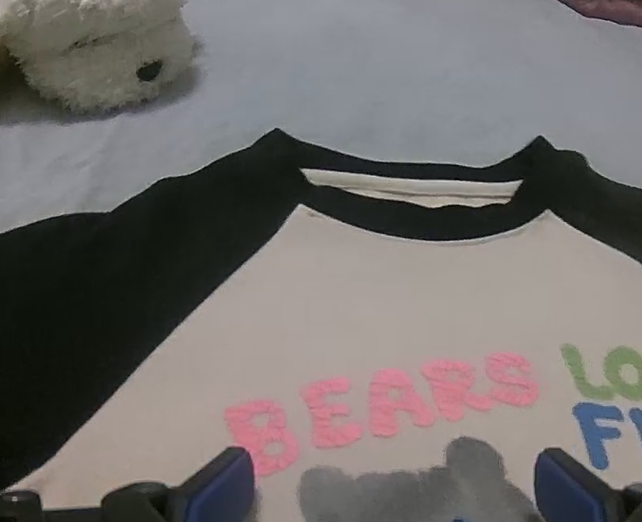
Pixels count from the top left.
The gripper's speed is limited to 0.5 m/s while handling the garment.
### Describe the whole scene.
A cream top with black sleeves and a black neckband is laid out on a pale cloth surface, with colorful lettering and a grey design on its front. A fluffy white object with a dark spot sits at the upper left, and part of something pinkish shows at the upper right corner. Two dark gripper fingers with blue parts reach in from the bottom edge.

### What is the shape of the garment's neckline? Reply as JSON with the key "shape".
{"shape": "wide, shallow curve"}

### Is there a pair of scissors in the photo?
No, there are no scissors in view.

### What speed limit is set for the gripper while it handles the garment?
0.5 m/s

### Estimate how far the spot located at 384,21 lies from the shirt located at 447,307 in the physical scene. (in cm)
39.6 cm

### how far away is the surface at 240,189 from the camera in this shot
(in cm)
27.2 cm

